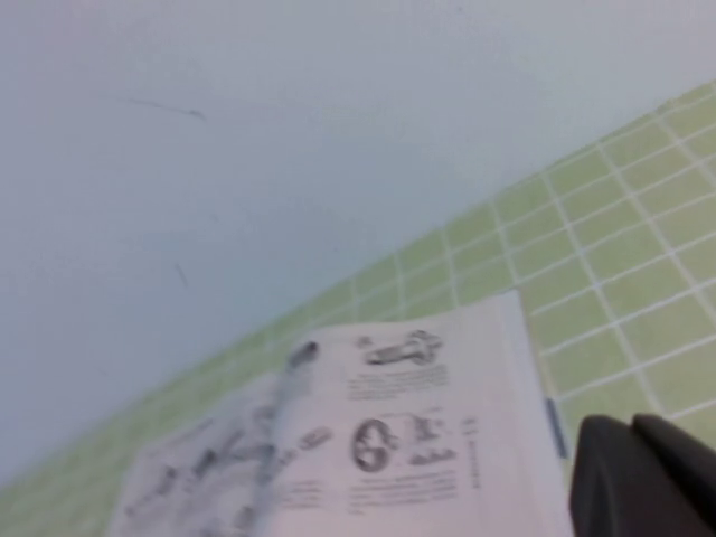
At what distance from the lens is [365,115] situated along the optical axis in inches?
20.33

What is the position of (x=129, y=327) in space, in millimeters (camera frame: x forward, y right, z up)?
(618, -205, -40)

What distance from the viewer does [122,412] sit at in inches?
26.57

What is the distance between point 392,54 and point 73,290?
335 mm

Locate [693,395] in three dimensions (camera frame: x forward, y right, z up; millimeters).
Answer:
(334, 164, -55)

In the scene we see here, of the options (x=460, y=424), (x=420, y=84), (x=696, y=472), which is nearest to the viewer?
(x=696, y=472)

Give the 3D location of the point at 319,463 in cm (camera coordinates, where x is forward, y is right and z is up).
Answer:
(40.0, -2.1, -10.6)

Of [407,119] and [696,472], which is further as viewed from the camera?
[407,119]

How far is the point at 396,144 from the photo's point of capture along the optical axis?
533mm

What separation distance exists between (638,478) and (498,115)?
0.470m

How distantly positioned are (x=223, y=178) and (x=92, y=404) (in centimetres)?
28.6

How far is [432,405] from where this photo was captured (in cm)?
41.6

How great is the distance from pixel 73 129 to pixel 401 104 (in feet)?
0.801

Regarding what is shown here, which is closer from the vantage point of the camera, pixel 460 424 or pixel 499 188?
pixel 460 424

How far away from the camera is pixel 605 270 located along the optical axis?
17.17 inches

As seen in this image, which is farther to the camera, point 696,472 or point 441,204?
point 441,204

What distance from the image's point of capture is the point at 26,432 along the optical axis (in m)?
0.687

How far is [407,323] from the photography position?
0.489 metres

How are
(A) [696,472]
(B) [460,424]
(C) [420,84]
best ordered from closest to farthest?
(A) [696,472], (B) [460,424], (C) [420,84]

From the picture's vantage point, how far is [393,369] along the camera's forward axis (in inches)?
17.82

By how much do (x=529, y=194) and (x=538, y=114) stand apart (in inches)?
2.46

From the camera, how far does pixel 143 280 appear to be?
58.9 cm

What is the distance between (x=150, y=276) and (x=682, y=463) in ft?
1.770
